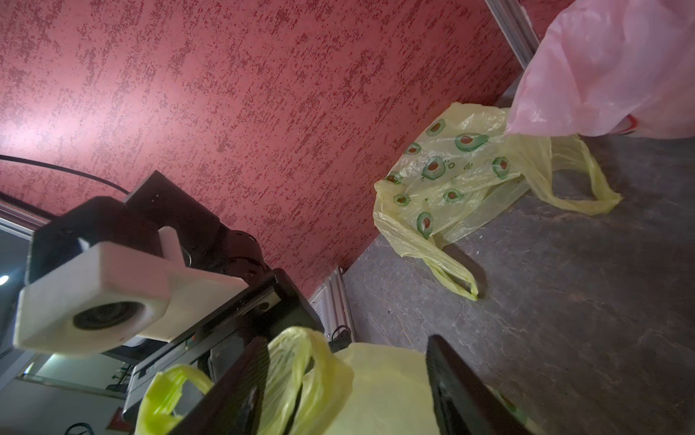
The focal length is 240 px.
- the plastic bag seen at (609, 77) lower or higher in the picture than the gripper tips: higher
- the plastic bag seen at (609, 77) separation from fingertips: 16.0 inches
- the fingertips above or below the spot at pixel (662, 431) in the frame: above
